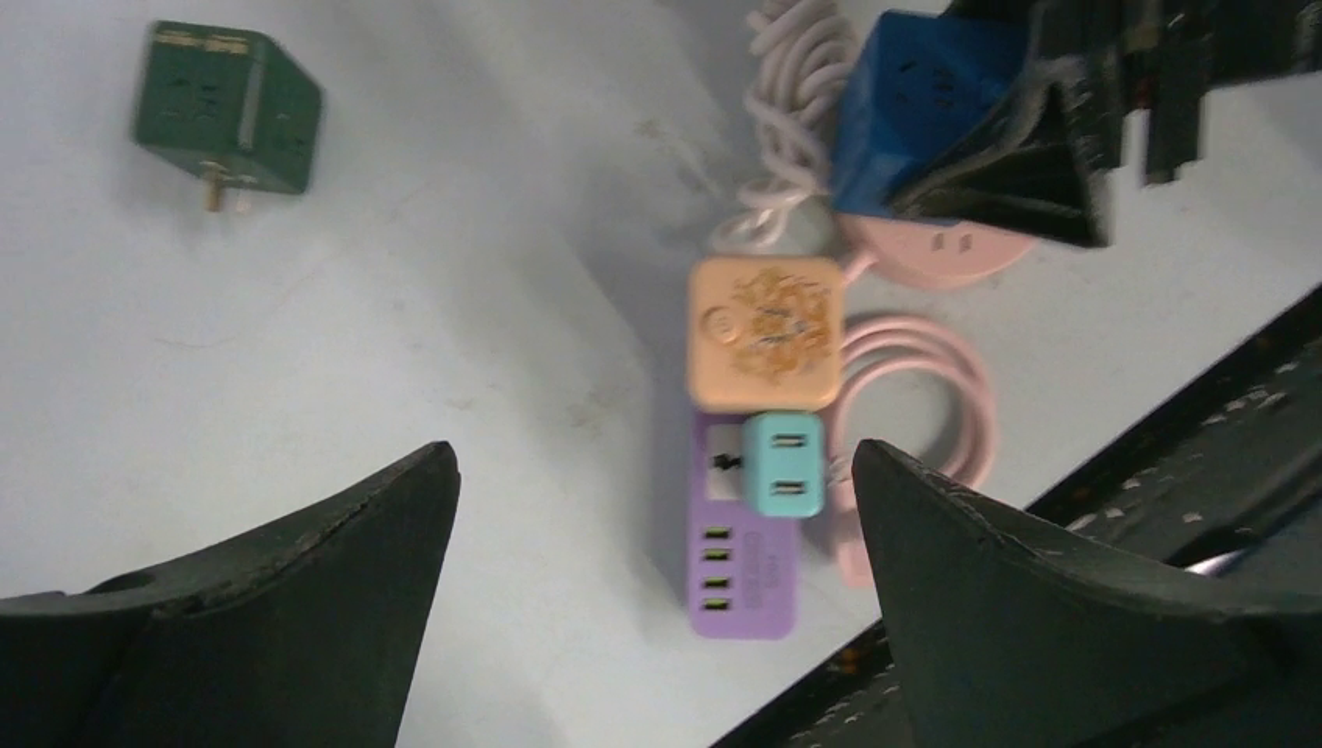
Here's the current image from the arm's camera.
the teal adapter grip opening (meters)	0.03
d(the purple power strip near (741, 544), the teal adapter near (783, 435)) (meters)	0.07
